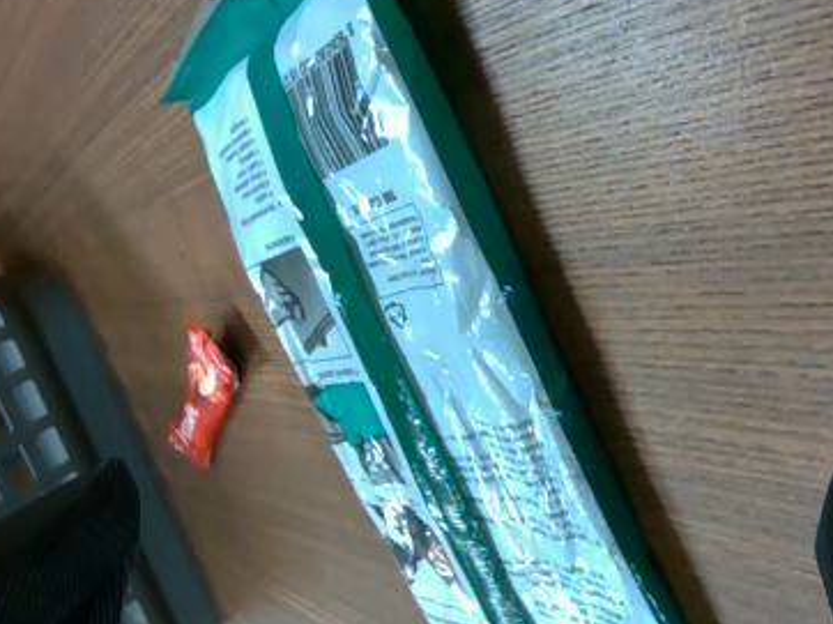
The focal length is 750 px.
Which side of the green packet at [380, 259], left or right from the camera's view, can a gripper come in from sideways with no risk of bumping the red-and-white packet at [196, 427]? right
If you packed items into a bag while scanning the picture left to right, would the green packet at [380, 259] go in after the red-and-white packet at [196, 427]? yes
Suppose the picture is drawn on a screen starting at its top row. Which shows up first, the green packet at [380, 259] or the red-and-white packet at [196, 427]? the green packet
